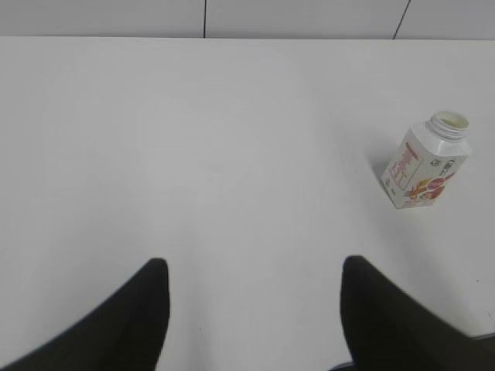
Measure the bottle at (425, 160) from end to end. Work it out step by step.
True size ≈ 12.5 cm
Endpoints: (394, 205), (458, 114)
Size in the image = √((458 - 394)² + (205 - 114)²) = 111 px
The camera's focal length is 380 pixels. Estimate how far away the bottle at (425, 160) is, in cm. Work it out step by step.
Depth = focal length × true size / size in the image = 380 × 12.5 / 111 = 42.8 cm
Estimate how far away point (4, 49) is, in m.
0.611
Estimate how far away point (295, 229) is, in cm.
42.7
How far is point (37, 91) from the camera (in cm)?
54.7
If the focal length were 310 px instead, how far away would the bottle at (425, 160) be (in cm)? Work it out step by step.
Depth = focal length × true size / size in the image = 310 × 12.5 / 111 = 34.9 cm
